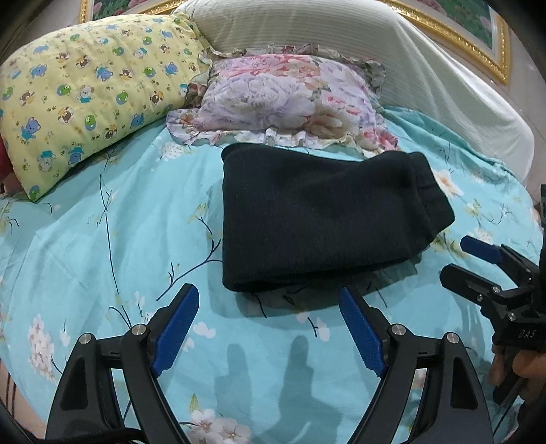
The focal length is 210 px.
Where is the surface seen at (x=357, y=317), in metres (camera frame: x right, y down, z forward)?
(0.041, 0.040, 0.086)

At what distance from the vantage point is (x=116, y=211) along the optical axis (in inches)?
7.72

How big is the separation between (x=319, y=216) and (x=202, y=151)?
24.6cm

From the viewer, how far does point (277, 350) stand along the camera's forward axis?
0.443 ft

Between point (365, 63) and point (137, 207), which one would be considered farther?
point (365, 63)

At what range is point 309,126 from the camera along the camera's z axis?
0.352 meters

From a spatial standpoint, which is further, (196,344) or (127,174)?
(127,174)

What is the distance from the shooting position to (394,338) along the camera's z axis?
0.063 metres

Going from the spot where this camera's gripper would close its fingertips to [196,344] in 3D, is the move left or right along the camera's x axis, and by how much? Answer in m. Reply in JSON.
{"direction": "left", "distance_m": 0.053}

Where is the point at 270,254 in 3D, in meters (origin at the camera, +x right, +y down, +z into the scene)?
(0.001, 0.016, 0.139)

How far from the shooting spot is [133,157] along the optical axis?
288mm

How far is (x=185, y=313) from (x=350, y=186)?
0.163 m

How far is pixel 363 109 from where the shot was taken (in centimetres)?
34.1

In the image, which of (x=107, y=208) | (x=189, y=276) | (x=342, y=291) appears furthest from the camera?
(x=107, y=208)

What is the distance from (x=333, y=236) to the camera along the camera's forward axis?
14.9 centimetres

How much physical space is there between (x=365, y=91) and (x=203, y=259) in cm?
46.1

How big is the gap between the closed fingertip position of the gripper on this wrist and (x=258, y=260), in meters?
0.018

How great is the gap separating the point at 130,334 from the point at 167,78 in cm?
44.8

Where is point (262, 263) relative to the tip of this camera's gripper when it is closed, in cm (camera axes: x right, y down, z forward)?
(-0.3, -1.3, 0.6)

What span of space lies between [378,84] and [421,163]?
0.357 meters

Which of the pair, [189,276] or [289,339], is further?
[189,276]

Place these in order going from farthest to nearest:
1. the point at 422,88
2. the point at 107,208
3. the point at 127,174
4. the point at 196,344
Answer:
the point at 422,88 > the point at 127,174 > the point at 107,208 > the point at 196,344

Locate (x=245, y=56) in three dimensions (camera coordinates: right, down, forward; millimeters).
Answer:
(-51, -395, 357)

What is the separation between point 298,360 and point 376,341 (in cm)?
8.5

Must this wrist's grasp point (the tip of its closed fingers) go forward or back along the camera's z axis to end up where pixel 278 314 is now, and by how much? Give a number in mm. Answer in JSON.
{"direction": "forward", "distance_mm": 26}

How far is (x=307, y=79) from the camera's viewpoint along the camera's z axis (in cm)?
33.3

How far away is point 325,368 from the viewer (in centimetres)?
12.5
